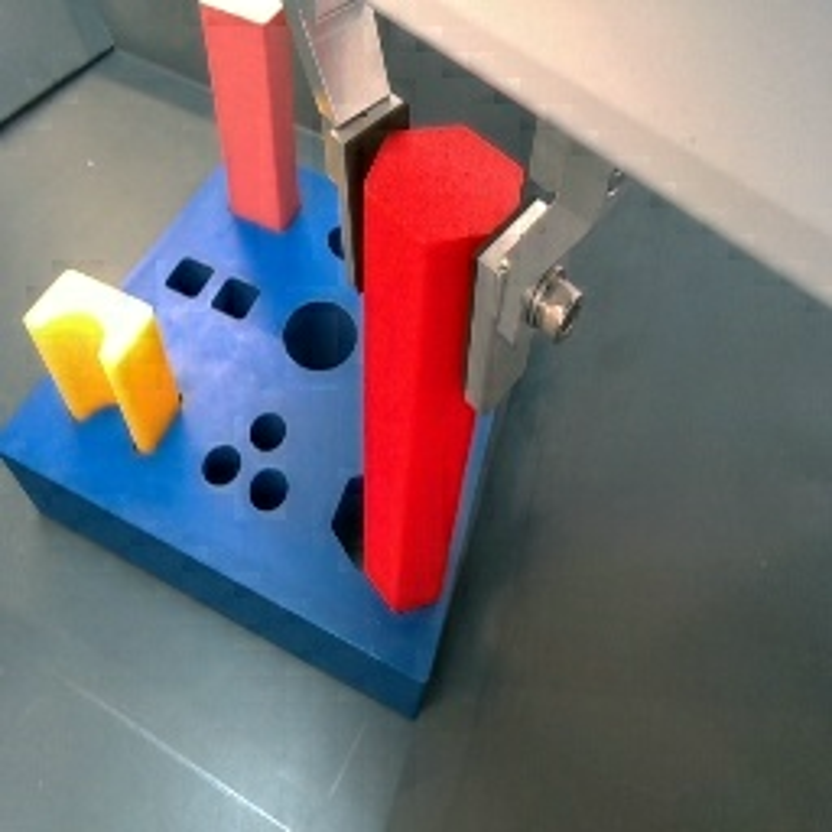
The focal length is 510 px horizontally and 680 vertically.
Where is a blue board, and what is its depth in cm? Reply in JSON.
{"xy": [248, 505], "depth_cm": 24.5}
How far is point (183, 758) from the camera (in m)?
0.24
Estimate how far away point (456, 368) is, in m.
0.14
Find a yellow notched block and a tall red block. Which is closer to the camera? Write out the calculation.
Yellow notched block: at (108, 359), depth ≈ 21.5 cm
Tall red block: at (430, 196), depth ≈ 12.6 cm
Comparison: 12.6 < 21.5
Closer to the camera: tall red block
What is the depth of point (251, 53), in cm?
27.1
